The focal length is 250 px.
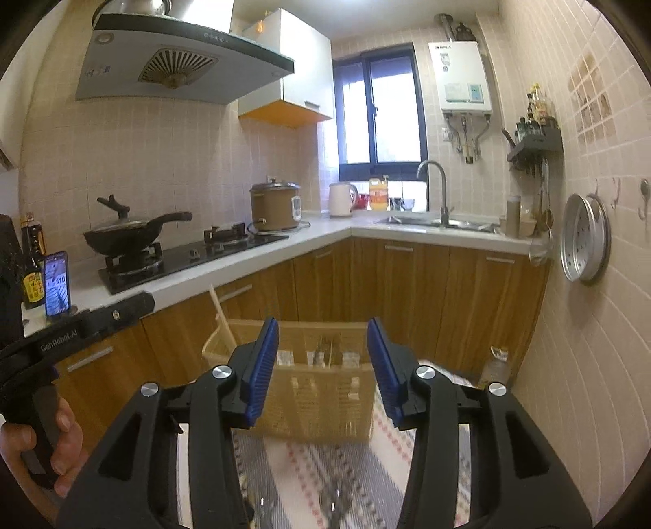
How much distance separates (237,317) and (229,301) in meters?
0.066

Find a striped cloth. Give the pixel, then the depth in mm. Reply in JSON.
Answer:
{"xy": [325, 467], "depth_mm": 229}

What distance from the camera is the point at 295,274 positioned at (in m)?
0.976

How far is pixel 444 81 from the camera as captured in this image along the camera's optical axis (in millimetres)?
1131

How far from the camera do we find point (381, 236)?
1.210 meters

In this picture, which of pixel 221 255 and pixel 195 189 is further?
pixel 195 189

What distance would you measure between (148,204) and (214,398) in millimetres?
1204

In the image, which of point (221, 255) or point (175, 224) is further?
point (175, 224)

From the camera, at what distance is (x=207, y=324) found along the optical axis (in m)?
0.660

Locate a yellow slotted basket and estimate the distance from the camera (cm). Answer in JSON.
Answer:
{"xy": [325, 407], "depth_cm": 23.6}

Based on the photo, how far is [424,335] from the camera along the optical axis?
1.232 metres

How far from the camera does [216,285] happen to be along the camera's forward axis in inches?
25.97

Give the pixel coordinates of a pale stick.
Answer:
[219, 311]

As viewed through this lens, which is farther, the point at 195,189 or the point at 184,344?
the point at 195,189

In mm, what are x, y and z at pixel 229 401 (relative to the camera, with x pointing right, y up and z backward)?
(-29, -42, -66)

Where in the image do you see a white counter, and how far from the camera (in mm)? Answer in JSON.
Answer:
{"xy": [325, 232], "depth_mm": 1165}

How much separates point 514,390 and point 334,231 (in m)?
1.308

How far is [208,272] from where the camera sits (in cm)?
63.3

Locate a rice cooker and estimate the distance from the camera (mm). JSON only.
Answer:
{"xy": [276, 205], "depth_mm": 1207}

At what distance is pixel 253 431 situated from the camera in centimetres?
27.7

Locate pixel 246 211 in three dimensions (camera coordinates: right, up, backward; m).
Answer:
(-0.469, 0.325, -1.442)

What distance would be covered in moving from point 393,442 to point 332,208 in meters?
1.581

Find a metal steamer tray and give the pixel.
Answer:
(584,240)
